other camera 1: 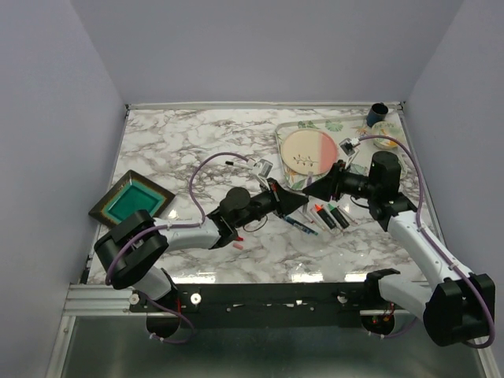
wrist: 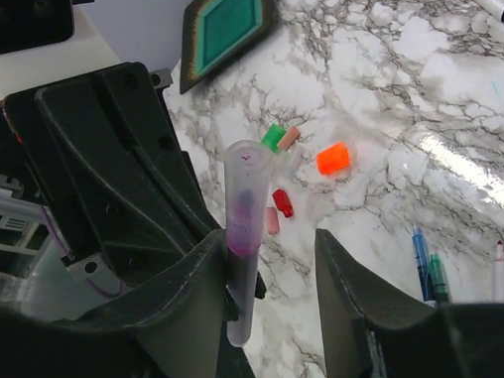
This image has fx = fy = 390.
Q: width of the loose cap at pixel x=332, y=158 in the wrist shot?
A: ~34 mm
